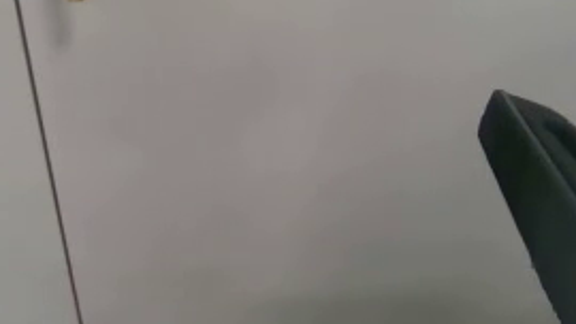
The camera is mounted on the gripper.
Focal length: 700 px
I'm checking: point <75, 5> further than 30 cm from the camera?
Yes.

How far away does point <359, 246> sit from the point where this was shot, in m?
About 0.537 m.

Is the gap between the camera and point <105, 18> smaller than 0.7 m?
Yes.

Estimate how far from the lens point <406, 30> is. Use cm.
About 40.7 cm.

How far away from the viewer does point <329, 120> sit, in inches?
About 17.6 in.

